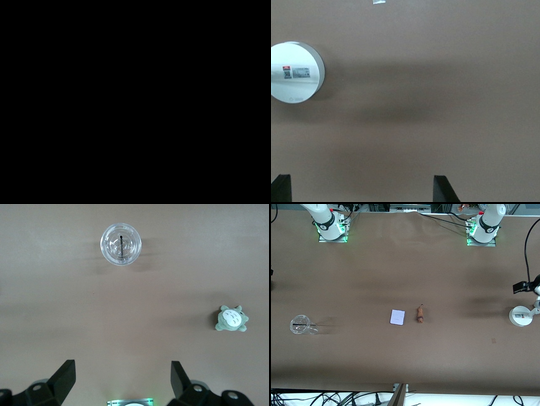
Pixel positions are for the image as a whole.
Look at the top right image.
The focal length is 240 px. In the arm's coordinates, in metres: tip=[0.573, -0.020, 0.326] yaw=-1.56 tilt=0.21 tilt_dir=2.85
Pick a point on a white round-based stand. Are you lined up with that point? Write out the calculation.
White round-based stand: at (293, 74)
Where the gripper would land: (383, 72)
Error right in the picture ≈ -0.174 m
Error up in the picture ≈ 0.003 m
Picture right, in the arm's axes = (cos(yaw), sin(yaw)) = (cos(-1.56), sin(-1.56)) = (0.011, -1.000)
Picture up, in the arm's axes = (-sin(yaw), cos(yaw)) = (1.000, 0.011)
Move = error right × picture right + error up × picture up = -0.174 × (0.011, -1.000) + 0.003 × (1.000, 0.011) = (0.001, 0.174) m
New position = tip + move = (0.573, -0.020) + (0.001, 0.174) = (0.574, 0.154) m
Distance to move = √(0.001² + 0.174²) = 0.174 m
Lined up (within 0.02 m)? 0.174 ≥ 0.02, so no
